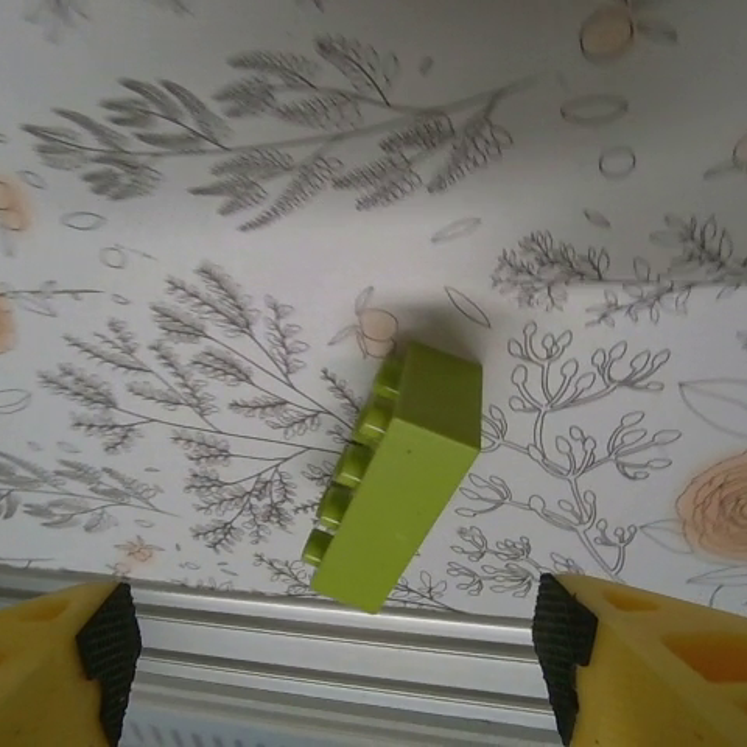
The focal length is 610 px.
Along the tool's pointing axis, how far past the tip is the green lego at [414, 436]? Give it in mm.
Roughly 38 mm
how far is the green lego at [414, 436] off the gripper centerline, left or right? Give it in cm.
Right by 1.7 cm
